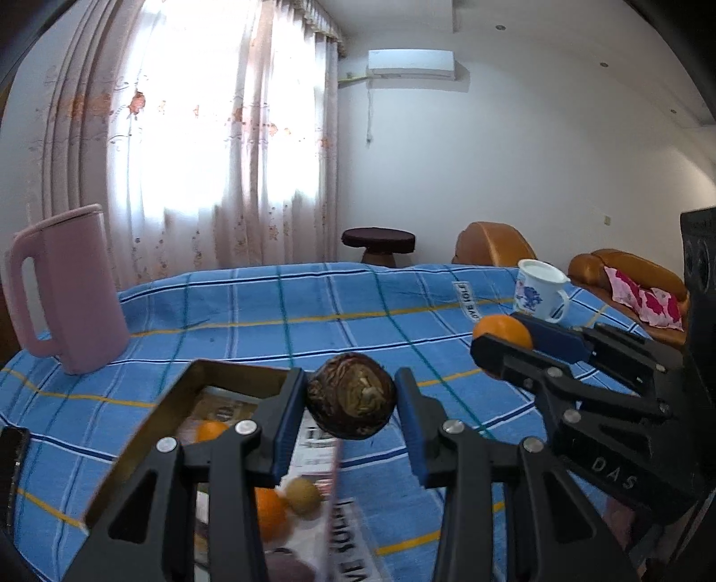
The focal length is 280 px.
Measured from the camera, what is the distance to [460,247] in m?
1.92

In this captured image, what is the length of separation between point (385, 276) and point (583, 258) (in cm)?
259.5

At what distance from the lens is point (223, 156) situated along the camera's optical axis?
111.1 centimetres

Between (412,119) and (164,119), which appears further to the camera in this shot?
(412,119)

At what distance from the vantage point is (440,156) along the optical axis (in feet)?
6.99

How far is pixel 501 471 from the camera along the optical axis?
6.1 centimetres

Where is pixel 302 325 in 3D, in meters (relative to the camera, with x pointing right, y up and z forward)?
(-0.068, -0.028, 0.385)

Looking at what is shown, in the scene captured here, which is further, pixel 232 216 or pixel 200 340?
pixel 232 216

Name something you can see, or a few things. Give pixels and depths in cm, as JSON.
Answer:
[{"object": "little yellow-green fruit", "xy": [303, 495], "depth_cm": 14.1}, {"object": "open metal tin", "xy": [179, 394], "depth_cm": 20.3}]

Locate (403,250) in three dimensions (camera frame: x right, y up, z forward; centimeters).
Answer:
(42.6, 43.9, 211.9)

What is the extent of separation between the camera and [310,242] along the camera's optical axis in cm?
216.5

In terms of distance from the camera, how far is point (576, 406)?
72mm

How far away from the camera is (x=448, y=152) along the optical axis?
2.09 metres

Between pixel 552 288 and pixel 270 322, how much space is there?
461 millimetres

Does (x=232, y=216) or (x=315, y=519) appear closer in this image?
(x=315, y=519)

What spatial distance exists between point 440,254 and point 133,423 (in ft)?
8.49

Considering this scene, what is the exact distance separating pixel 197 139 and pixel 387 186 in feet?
6.01

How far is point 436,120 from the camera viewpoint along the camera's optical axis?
2.00 m
